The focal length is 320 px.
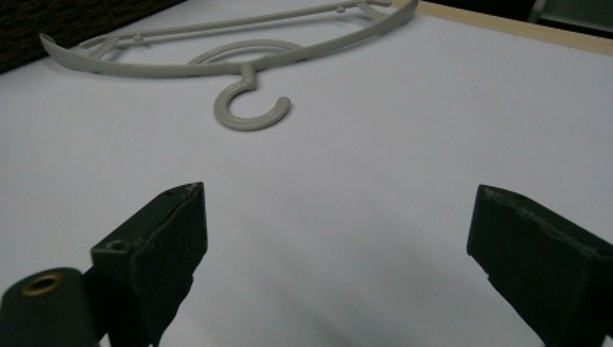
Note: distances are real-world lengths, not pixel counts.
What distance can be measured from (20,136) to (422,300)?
327mm

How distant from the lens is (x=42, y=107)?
287 millimetres

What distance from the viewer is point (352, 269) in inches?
6.66

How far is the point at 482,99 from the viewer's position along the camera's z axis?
26.1 cm

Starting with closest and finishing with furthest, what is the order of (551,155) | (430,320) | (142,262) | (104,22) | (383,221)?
1. (142,262)
2. (430,320)
3. (383,221)
4. (551,155)
5. (104,22)

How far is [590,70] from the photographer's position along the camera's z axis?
0.922 ft

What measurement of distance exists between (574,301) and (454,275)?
10.7 cm

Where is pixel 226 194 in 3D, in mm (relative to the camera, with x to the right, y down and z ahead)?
(-53, 14, 208)

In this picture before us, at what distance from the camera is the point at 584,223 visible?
0.587 ft

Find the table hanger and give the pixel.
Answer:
(239, 61)

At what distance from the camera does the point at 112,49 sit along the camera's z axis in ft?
1.17

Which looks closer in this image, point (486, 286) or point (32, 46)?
point (486, 286)

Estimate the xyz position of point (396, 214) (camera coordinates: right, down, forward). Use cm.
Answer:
(5.5, 2.5, 19.0)

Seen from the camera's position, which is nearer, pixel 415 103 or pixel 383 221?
pixel 383 221

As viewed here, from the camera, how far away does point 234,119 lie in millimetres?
253

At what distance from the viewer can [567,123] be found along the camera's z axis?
236mm

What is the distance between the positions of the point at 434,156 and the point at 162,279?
0.647ft

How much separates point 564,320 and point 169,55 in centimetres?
37.4
